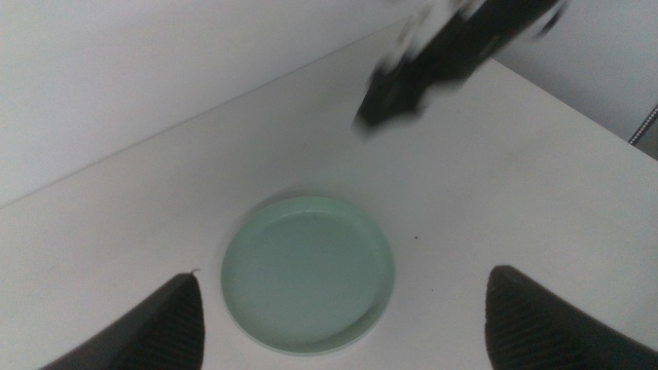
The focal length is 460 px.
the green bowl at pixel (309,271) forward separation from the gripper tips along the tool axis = 14 inches
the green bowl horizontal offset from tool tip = 1 inch left
